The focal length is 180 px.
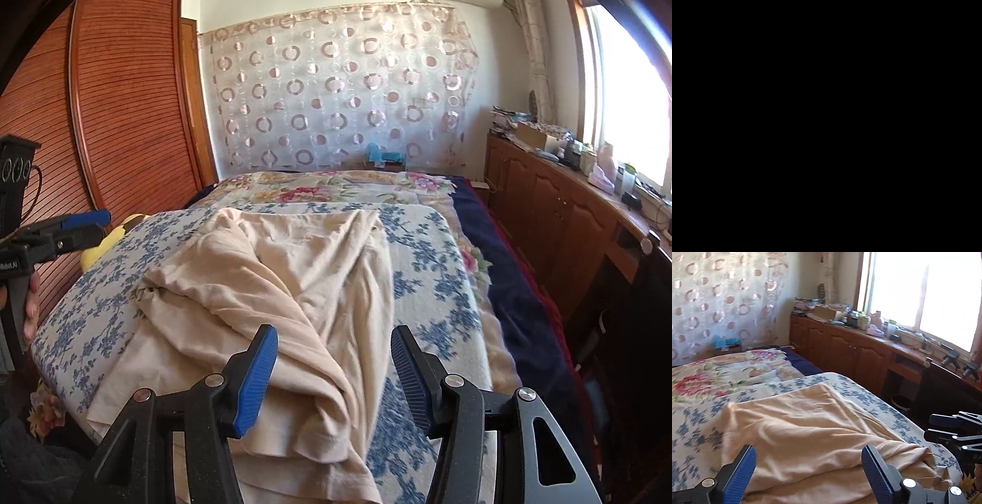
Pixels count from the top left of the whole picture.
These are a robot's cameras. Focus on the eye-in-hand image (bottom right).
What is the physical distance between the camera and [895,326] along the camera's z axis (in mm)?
1600

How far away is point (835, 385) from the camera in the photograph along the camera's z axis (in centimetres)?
46.3

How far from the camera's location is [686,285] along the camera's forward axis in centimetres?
121.1

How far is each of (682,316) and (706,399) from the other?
1.330m

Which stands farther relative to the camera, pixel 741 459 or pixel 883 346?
pixel 883 346

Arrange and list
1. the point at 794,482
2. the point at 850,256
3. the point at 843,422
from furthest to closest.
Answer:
the point at 850,256
the point at 843,422
the point at 794,482

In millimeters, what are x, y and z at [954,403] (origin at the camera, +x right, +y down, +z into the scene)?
(610, 92, 667)

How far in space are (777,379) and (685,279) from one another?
157.6cm

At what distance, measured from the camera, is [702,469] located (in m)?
0.191

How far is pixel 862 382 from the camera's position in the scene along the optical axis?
1.614m

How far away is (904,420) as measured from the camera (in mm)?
366

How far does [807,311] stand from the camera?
80.73 inches

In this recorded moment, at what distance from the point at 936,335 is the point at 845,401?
1.559m

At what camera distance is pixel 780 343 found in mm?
2286

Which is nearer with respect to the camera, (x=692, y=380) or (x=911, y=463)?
(x=911, y=463)

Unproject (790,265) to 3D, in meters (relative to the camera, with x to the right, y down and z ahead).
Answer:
(-0.423, -1.493, 1.914)

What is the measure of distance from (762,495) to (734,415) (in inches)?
6.49
